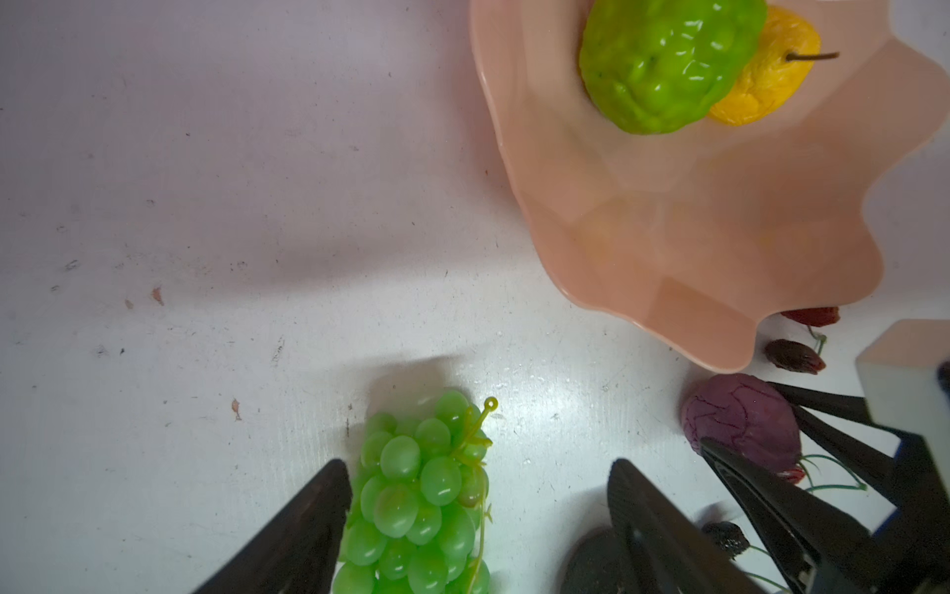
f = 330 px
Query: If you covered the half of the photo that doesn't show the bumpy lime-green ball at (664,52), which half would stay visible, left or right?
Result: Right.
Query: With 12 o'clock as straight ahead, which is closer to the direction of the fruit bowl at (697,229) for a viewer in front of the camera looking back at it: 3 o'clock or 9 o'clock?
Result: 9 o'clock.
